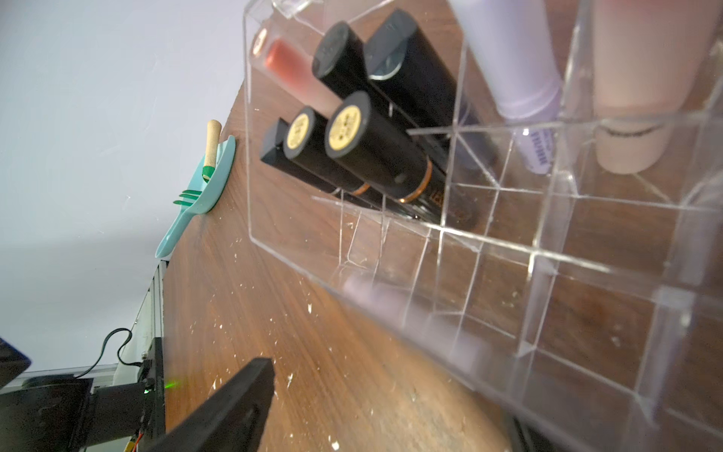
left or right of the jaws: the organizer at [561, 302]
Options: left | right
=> right
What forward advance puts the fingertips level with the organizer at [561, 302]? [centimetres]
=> 1.3cm
